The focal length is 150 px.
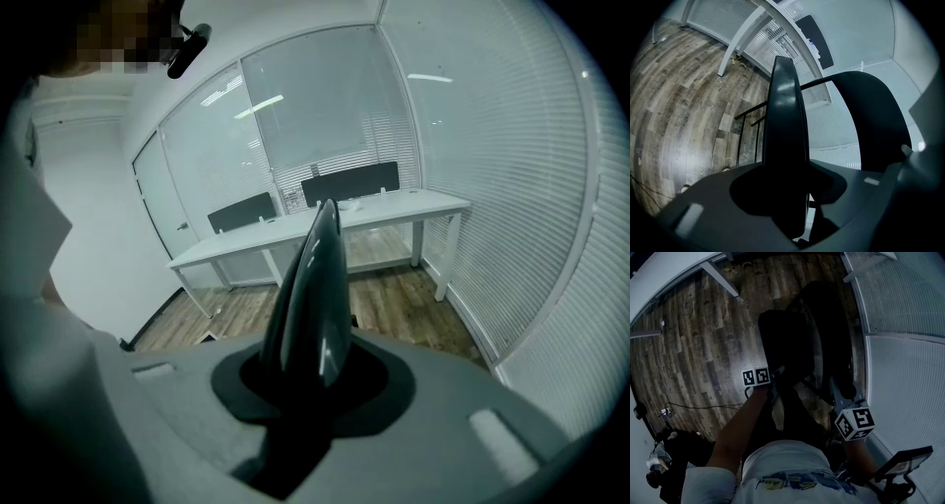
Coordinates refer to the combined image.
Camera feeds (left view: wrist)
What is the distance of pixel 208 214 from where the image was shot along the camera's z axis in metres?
1.375

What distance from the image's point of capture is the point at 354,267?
1.534m

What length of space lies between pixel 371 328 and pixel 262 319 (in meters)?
0.957

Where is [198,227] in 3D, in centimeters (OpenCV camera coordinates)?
(-138.8, -29.7, 150.1)

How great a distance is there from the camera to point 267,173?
116.3 cm

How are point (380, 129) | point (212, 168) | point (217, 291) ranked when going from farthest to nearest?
1. point (217, 291)
2. point (212, 168)
3. point (380, 129)

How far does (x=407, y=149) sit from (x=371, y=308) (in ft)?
4.318

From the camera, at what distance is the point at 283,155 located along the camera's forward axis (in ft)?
3.569

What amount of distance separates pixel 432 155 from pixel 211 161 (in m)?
1.911

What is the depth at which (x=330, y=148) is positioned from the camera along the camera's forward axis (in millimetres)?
1024

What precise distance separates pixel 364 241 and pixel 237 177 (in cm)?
137.0

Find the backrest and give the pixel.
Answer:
[315,280]

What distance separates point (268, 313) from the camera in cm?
133.0

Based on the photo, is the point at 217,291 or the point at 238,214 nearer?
the point at 238,214

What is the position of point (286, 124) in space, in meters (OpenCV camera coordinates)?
(-0.235, -1.038, 0.966)

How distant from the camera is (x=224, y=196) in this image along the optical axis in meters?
1.299

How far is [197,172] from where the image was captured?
1.197m

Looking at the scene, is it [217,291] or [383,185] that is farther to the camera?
[217,291]
